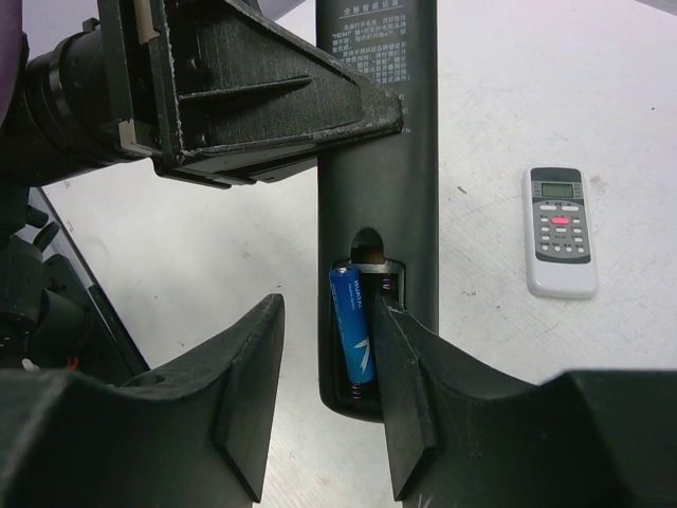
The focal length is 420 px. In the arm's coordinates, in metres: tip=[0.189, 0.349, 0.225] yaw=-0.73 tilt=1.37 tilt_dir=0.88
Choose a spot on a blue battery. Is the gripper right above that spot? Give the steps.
Blue battery: at (344, 279)
Spot straight below the gripper: (330, 308)
Error right in the image ≈ 0.007 m
Error up in the image ≈ 0.006 m
Image right, in the arm's axes = (cos(yaw), sin(yaw)) = (cos(-0.73), sin(-0.73)) = (0.745, -0.667)
Image up, in the arm's axes = (-sin(yaw), cos(yaw)) = (0.667, 0.745)
Move = error right × image right + error up × image up = 0.007 × (0.745, -0.667) + 0.006 × (0.667, 0.745) = (0.009, 0.000) m
New position = tip + move = (0.189, 0.349) + (0.009, 0.000) = (0.198, 0.349) m
Distance to move = √(0.009² + 0.000²) = 0.009 m
Lined up (within 0.02 m)? 0.009 < 0.02, so yes
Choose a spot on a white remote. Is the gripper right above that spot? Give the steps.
White remote: at (561, 256)
Spot straight below the gripper: (330, 308)
Error right in the image ≈ 0.165 m
Error up in the image ≈ 0.114 m
Image right, in the arm's axes = (cos(yaw), sin(yaw)) = (cos(-0.73), sin(-0.73)) = (0.745, -0.667)
Image up, in the arm's axes = (-sin(yaw), cos(yaw)) = (0.667, 0.745)
Move = error right × image right + error up × image up = 0.165 × (0.745, -0.667) + 0.114 × (0.667, 0.745) = (0.199, -0.025) m
New position = tip + move = (0.189, 0.349) + (0.199, -0.025) = (0.388, 0.324) m
Distance to move = √(0.199² + (-0.025)²) = 0.201 m
Lined up (within 0.02 m)? 0.201 ≥ 0.02, so no
